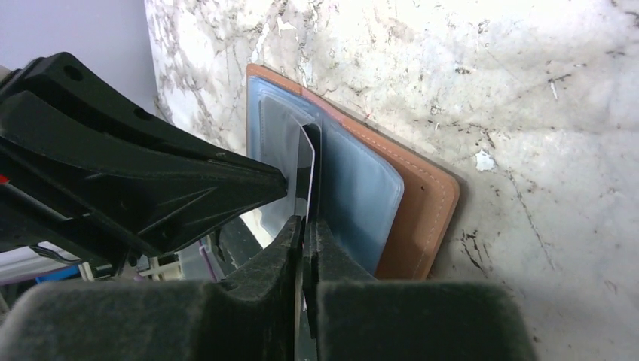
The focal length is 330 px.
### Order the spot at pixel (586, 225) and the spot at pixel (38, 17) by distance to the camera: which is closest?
Going with the spot at pixel (586, 225).

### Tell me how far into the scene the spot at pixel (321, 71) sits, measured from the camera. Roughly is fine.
6 inches.

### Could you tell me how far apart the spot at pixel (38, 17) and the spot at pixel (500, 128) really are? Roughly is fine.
Around 27 inches.

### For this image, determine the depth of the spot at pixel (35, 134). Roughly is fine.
5 inches or so.

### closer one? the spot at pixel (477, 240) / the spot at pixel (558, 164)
That's the spot at pixel (558, 164).

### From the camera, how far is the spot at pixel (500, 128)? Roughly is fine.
Looks like 3 inches.

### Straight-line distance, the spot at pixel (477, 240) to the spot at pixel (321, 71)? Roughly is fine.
Somewhere around 4 inches.

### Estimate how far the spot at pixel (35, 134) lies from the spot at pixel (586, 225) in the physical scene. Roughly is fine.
~7 inches

